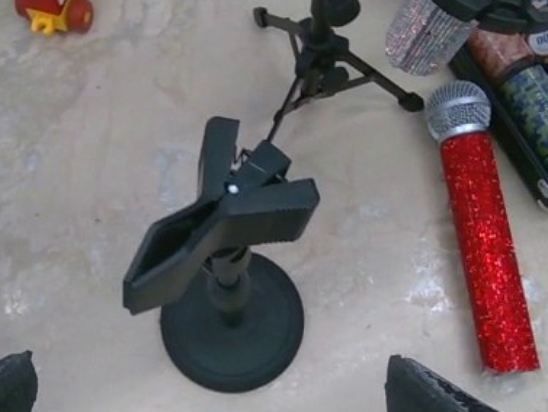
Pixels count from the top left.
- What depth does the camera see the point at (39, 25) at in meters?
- 0.538 metres.
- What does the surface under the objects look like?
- It is a pale beige, slightly shiny surface with faint mottled marks.
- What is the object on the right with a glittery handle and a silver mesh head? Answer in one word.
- Microphone
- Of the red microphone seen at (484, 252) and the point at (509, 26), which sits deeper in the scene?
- The red microphone seen at (484, 252).
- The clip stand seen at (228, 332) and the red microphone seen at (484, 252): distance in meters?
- 0.200 metres.
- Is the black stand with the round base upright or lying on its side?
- Standing upright
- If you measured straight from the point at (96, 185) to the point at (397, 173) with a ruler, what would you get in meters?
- 0.249 metres.
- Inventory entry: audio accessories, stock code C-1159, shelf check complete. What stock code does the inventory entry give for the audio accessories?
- The stock code given is C-1159.
